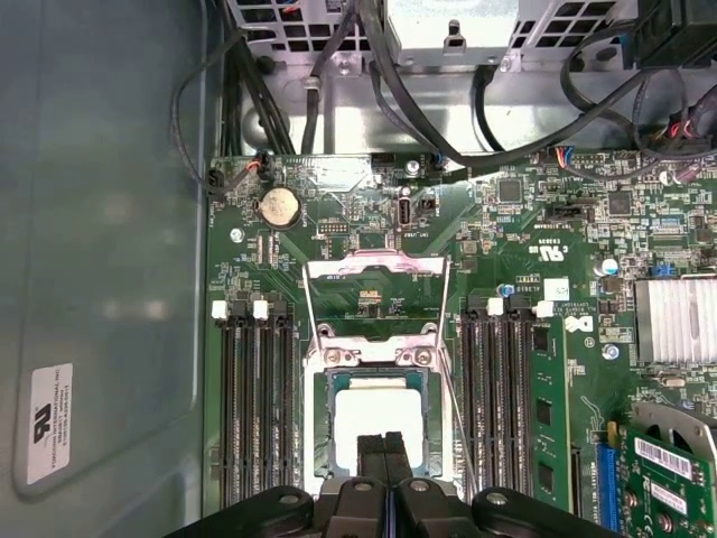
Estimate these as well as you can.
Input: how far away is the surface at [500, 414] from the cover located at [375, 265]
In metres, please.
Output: roughly 0.099 metres
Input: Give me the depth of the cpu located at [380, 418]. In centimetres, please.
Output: roughly 22.0 centimetres
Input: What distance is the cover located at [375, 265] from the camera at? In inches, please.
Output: roughly 9.3 inches
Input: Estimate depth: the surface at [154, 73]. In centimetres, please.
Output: roughly 18.7 centimetres
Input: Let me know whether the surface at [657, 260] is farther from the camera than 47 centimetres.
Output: no
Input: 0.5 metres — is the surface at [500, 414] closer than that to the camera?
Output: yes
